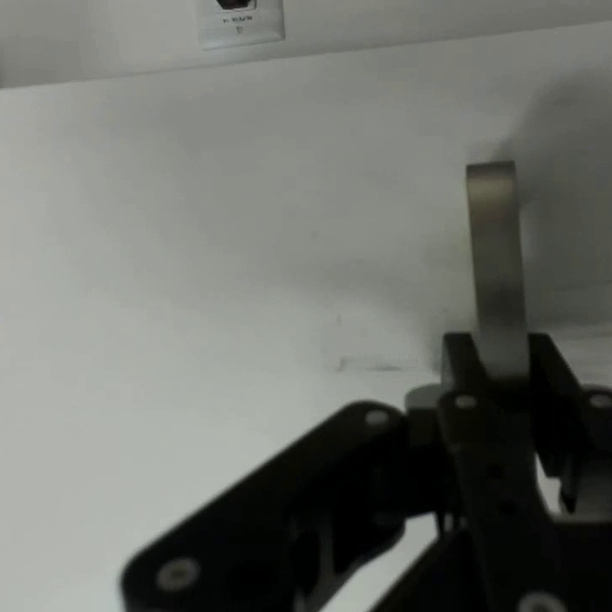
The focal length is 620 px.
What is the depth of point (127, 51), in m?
0.539
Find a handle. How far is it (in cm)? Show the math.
Location: (498, 259)
Edge pixels: (491, 163), (504, 376)
Size in pixels = √((504 − 491)² + (376 − 163)²) = 213 px
Actual size ≈ 5.1 cm
Distance from the camera = focal length × actual size ÷ size in pixels = 620 × 5.1 ÷ 213 = 14.8 cm
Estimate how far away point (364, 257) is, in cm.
19.2
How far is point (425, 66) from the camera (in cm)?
18.9
